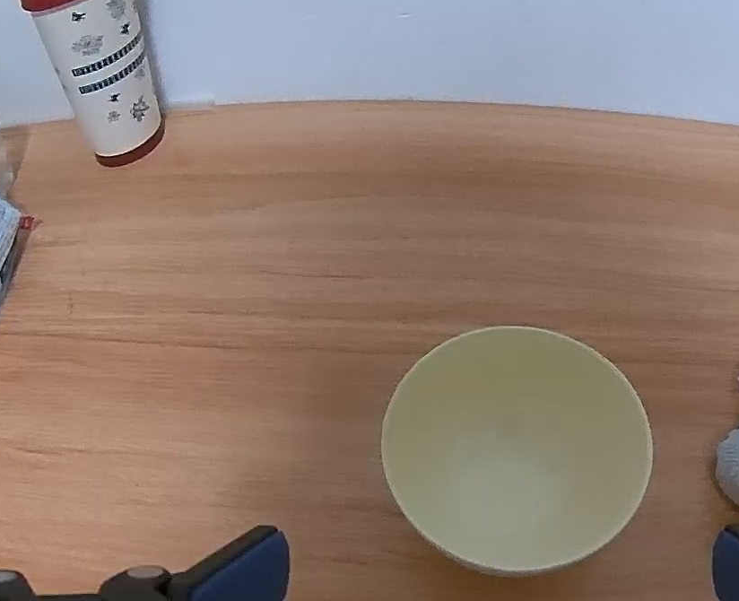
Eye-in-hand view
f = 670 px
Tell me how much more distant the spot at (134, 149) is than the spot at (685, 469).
approximately 20.6 centimetres

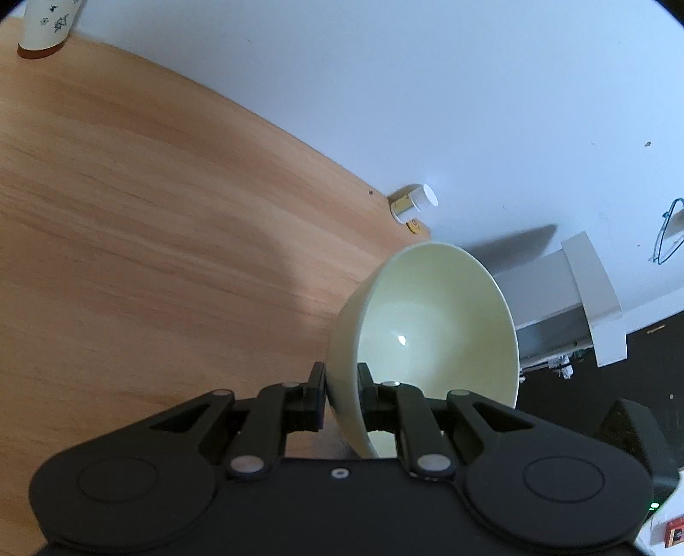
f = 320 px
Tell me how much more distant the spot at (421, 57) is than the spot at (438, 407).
approximately 18.5 centimetres

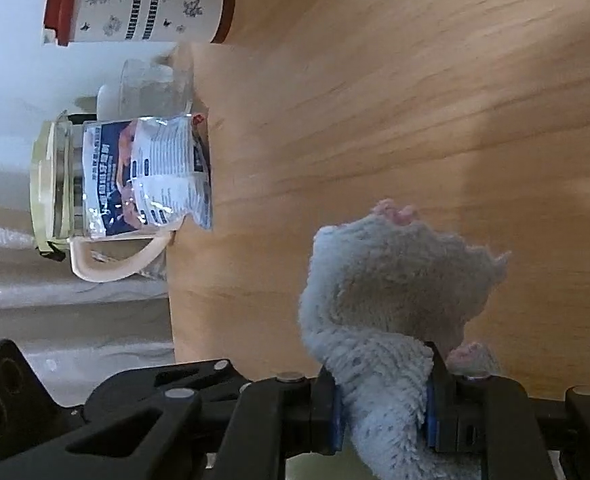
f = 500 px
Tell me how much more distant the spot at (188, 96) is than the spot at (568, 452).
approximately 46.3 centimetres

